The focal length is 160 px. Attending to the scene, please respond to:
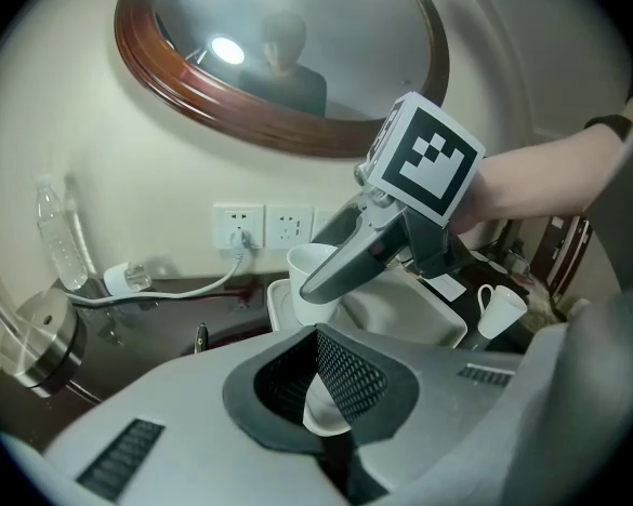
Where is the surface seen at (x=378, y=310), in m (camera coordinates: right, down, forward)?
(0.109, 0.104, 0.273)

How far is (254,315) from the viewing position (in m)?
0.241

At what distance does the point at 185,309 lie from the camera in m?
0.214

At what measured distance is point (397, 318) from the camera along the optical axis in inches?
10.31

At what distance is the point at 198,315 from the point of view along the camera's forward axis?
0.213 metres

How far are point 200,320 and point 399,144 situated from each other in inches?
12.02

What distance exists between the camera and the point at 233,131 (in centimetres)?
18.6

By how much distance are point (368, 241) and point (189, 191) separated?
284 mm

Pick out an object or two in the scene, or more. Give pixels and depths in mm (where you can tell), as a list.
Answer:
- saucer [322, 405]
- cup [306, 265]: 214 mm

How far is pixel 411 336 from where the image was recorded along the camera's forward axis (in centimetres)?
23.0

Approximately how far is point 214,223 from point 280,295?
17.1 centimetres

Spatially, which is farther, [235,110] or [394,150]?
[235,110]

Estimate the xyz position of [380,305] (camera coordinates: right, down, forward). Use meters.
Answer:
(0.118, 0.098, 0.286)

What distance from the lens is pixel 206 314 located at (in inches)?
8.64

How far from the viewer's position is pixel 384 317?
10.31 inches

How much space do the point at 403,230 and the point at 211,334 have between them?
0.260 m

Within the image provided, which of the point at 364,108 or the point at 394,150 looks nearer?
the point at 394,150

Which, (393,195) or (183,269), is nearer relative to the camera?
(393,195)
